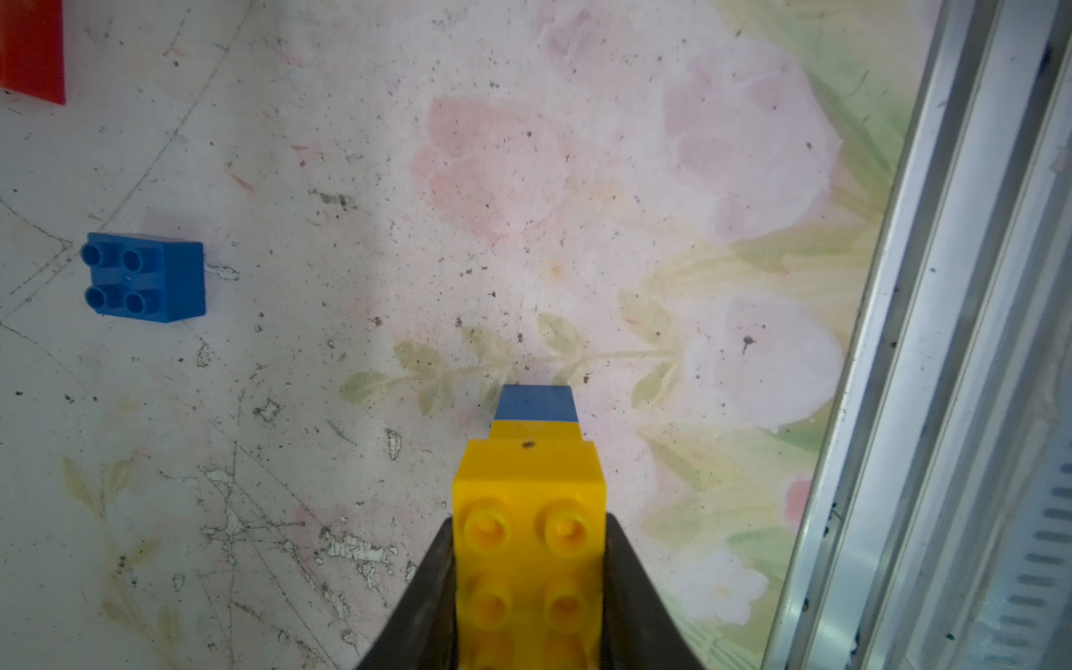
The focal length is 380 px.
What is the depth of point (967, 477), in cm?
17.4
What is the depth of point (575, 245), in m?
0.165
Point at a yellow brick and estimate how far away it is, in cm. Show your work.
Location: (530, 487)
Endpoints: (454, 545), (603, 545)
Size in the image = 603 − 454 = 149 px
Actual size ≈ 3.0 cm
Distance = focal length × actual size / size in the image = 380 × 3.0 / 149 = 7.7 cm
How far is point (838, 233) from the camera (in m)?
0.160
